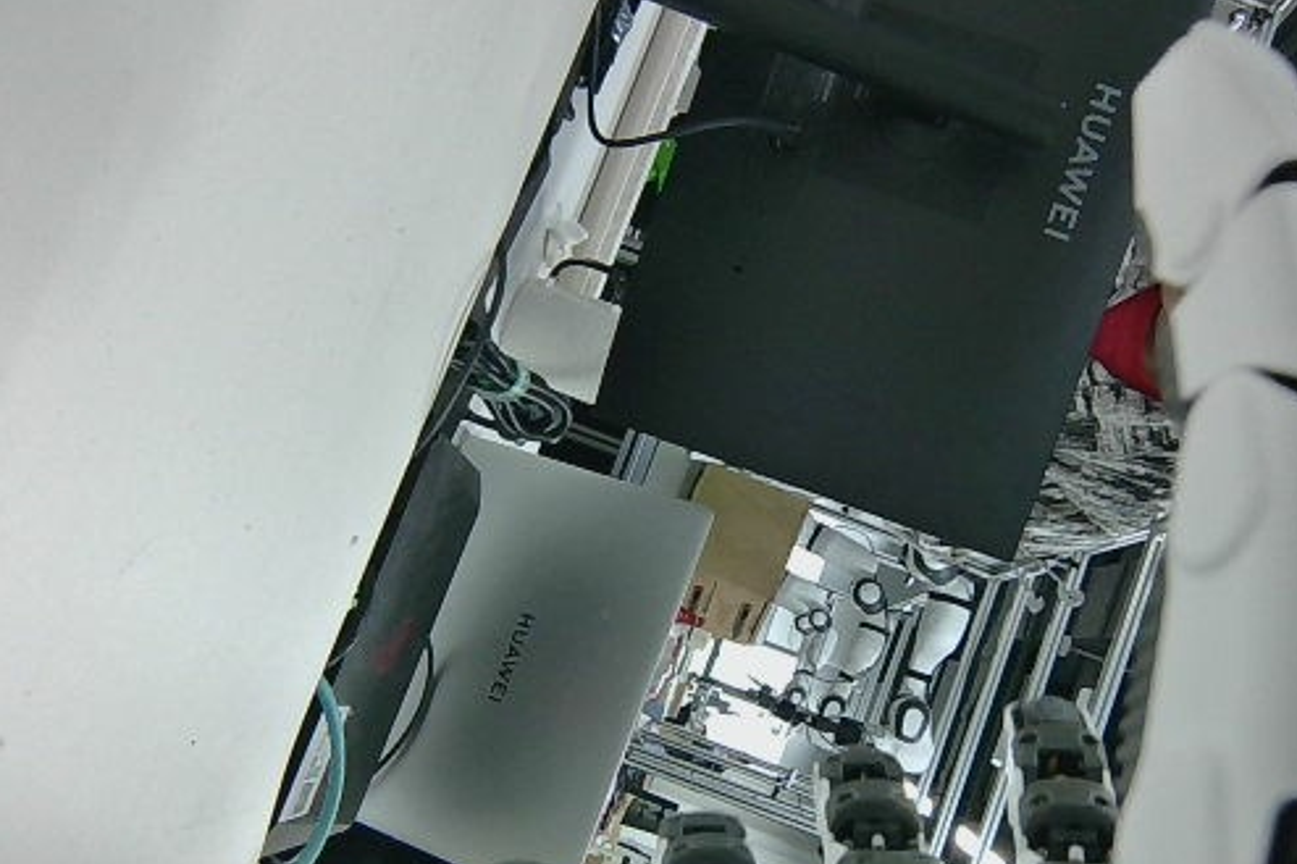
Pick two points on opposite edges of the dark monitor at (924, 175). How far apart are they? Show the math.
Actual span ≈ 30.8 cm
Edges: (698, 95), (1123, 246)
Apparent span = √((1123 - 698)² + (246 - 95)²) = 451 px
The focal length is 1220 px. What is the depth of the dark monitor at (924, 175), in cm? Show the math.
Distance from the camera = focal length · actual span / apparent span = 1220 · 30.8 / 451 = 83.3 cm
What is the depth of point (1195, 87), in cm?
11.0
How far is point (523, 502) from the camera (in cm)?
94.8
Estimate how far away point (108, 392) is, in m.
0.33
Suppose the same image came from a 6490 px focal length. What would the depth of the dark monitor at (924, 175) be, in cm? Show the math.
Distance from the camera = focal length · actual span / apparent span = 6490 · 30.8 / 451 = 443.2 cm
